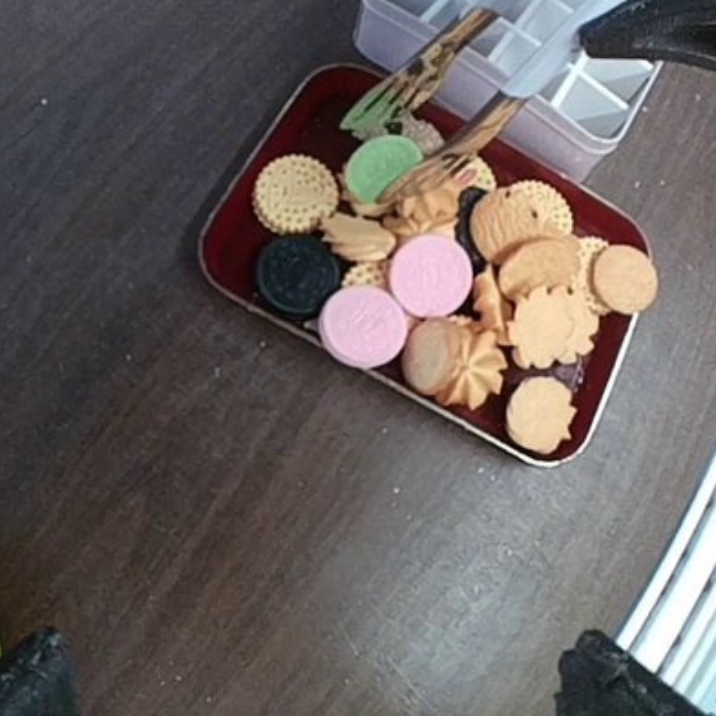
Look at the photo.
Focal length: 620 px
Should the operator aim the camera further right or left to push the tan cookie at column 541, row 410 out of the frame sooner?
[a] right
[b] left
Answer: [b] left
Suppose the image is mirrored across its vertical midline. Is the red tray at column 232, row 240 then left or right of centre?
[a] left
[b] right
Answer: [b] right
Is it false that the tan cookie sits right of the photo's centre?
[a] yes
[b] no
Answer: [b] no
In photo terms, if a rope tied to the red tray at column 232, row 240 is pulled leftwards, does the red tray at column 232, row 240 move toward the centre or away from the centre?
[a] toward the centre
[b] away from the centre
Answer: [b] away from the centre
